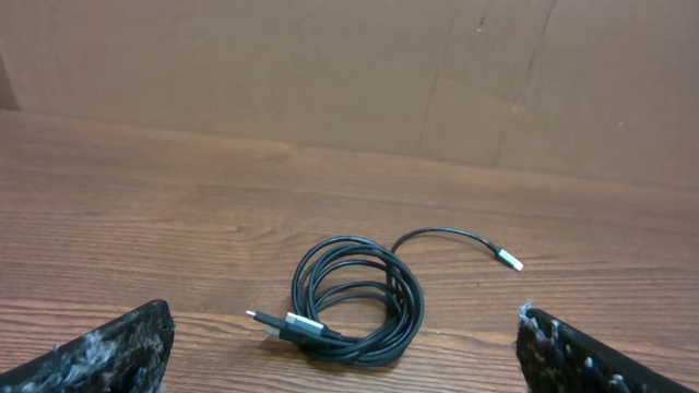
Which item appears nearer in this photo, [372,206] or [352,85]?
[372,206]

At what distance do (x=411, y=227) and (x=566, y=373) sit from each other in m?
0.358

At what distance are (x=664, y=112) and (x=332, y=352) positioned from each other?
0.703 metres

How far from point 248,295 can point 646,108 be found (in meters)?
0.700

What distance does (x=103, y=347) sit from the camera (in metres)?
0.069

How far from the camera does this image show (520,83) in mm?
566

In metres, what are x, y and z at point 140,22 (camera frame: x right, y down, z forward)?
(-0.296, -0.246, 0.493)

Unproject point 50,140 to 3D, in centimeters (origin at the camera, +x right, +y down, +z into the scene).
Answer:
(-42.8, -8.2, 50.0)

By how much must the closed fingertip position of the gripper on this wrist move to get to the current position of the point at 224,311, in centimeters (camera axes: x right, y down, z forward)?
(-10.3, 6.1, 19.7)

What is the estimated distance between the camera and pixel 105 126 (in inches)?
22.29

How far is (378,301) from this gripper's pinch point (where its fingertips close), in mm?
238

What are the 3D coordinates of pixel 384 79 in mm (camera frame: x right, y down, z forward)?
(53, -184, 552)

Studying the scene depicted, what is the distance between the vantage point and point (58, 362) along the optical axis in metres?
0.061

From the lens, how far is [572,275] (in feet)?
1.289

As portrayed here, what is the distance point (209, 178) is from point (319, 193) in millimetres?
148

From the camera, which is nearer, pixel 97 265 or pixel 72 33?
pixel 97 265

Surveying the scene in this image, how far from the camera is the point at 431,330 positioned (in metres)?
0.304

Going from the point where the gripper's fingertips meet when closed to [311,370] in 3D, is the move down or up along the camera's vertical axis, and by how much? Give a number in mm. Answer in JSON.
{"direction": "down", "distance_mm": 93}

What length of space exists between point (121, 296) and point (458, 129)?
0.523 metres

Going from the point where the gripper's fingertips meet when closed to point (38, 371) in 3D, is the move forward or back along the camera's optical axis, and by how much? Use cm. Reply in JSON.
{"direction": "back", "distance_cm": 3.7}

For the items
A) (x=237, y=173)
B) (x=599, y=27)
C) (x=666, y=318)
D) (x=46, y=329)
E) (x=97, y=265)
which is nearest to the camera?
(x=46, y=329)

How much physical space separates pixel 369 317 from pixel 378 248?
0.060 metres

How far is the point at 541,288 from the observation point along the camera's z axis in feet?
1.207

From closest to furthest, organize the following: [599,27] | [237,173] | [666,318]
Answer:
[666,318], [237,173], [599,27]

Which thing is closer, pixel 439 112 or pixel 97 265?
pixel 97 265

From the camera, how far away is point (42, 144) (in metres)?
0.488

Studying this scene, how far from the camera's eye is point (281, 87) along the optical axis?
1.805 feet
